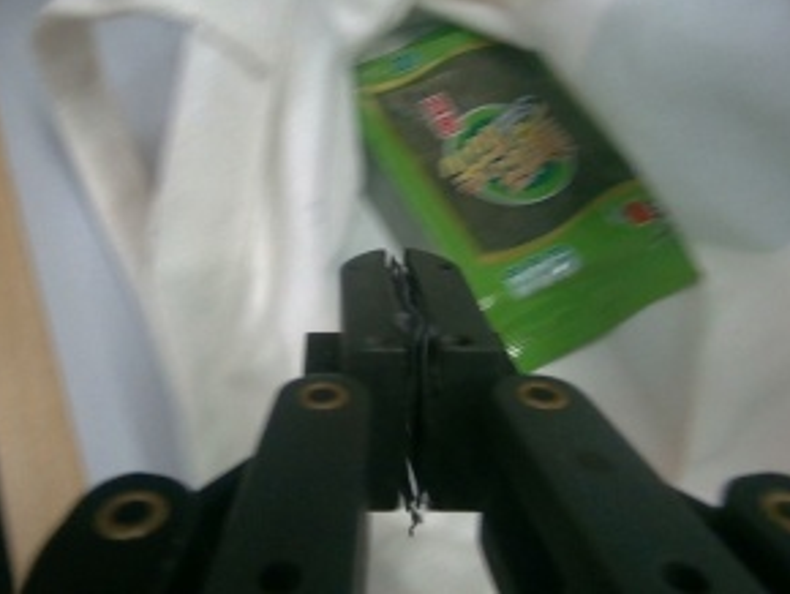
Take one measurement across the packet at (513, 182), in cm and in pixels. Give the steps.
Actual span: about 14.8 cm
Opposite edges: (411, 40), (615, 323)
Span in pixels = sqrt((615 - 411)^2 + (323 - 40)^2) = 349 px
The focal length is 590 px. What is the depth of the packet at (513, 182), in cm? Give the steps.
Distance from the camera = focal length * actual span / span in pixels = 590 * 14.8 / 349 = 25.0 cm
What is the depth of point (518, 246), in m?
0.219
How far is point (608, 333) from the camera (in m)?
0.225
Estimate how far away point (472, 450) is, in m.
0.079
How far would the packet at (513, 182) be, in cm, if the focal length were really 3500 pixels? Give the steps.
Distance from the camera = focal length * actual span / span in pixels = 3500 * 14.8 / 349 = 148.4 cm
